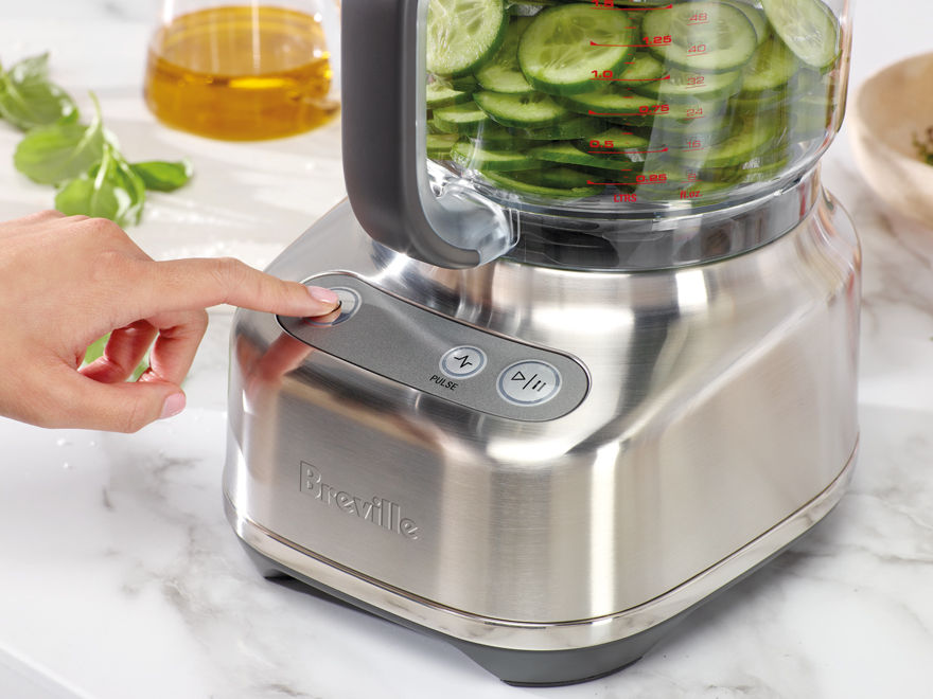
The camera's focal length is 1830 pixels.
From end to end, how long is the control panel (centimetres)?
12.9cm

